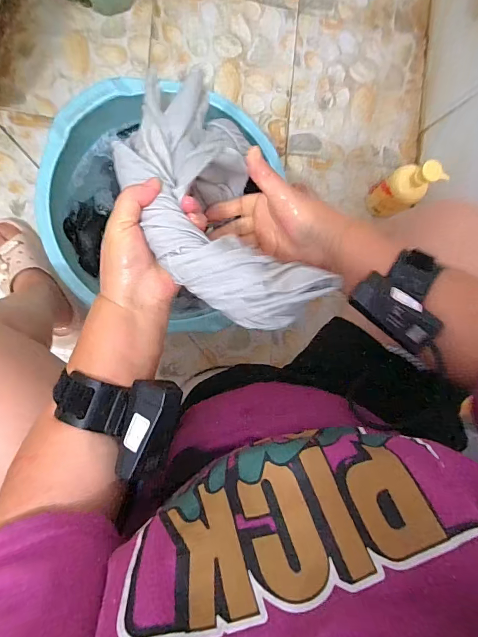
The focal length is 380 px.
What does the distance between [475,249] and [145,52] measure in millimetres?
740

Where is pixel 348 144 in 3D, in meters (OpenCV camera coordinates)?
(0.245, -0.390, 0.842)

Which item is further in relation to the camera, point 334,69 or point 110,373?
point 334,69

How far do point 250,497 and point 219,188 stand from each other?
11.52 inches

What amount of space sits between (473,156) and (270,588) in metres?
0.798

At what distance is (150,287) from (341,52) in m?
0.831

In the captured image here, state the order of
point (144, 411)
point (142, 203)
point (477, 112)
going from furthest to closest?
1. point (477, 112)
2. point (142, 203)
3. point (144, 411)

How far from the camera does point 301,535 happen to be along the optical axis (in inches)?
8.07

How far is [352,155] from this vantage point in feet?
2.771

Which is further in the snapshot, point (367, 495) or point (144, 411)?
point (144, 411)

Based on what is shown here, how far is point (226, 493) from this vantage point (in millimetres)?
218

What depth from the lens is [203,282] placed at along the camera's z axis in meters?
0.288

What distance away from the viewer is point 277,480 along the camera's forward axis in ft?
0.741

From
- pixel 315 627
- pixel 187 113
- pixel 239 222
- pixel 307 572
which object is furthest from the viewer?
pixel 239 222

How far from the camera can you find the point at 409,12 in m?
0.858

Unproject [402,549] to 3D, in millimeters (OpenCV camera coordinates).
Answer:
(77, 109, 178)

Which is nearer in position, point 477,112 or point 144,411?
point 144,411

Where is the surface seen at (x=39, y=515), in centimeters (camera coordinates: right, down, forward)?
(-13.0, 12.9, 24.6)

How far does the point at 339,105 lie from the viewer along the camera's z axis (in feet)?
2.743

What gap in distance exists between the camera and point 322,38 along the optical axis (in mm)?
827

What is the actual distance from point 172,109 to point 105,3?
1.775 ft

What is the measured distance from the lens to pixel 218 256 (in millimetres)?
288

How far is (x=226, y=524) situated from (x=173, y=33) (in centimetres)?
91.0
